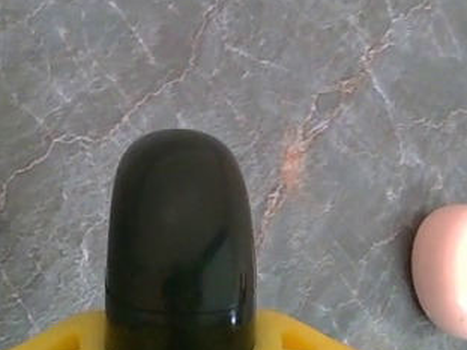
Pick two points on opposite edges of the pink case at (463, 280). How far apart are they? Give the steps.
Physical size ≈ 4.8 cm
Endpoints: (463, 205), (463, 338)
Size in the image = 338 − 205 = 133 px
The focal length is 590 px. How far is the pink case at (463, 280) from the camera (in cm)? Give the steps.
Depth = focal length × physical size / size in the image = 590 × 4.8 / 133 = 21.3 cm
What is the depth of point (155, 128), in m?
0.17
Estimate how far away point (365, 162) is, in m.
0.22
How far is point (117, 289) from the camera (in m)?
0.07
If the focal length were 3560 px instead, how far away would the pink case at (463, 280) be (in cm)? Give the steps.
Depth = focal length × physical size / size in the image = 3560 × 4.8 / 133 = 128.5 cm
